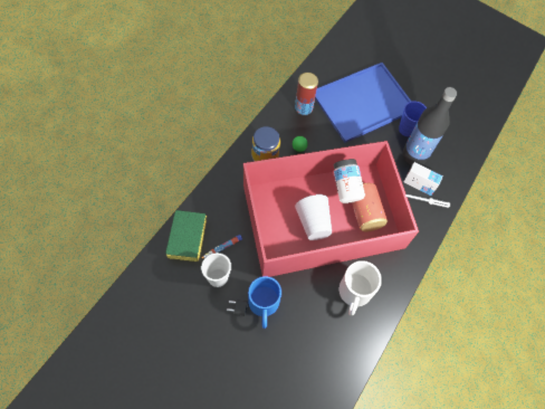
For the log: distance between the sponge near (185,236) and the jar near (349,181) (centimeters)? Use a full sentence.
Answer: The distance of the sponge near (185,236) from the jar near (349,181) is about 42 cm.
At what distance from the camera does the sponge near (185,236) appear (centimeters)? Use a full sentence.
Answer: Looking through the camera, the sponge near (185,236) is about 132 cm away.
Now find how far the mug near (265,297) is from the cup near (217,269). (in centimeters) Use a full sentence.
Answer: Going straight from the cup near (217,269) to the mug near (265,297) covers 14 cm.
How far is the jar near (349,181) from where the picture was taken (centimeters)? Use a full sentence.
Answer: The jar near (349,181) appears at a camera distance of 130 cm.
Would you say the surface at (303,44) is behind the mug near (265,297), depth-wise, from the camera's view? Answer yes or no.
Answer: Yes.
